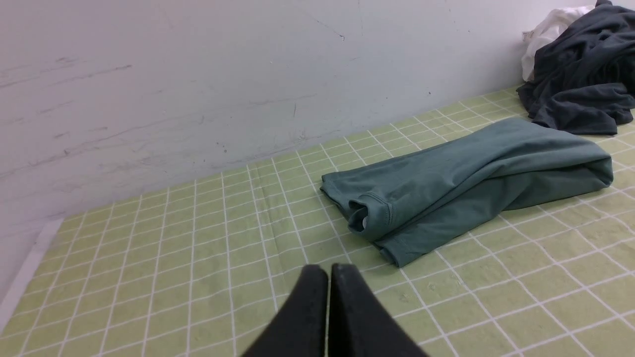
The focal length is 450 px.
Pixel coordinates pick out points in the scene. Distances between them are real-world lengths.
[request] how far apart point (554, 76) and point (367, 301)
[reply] 30.9in
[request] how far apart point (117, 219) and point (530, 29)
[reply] 32.4in
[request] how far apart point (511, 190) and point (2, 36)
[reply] 28.3in
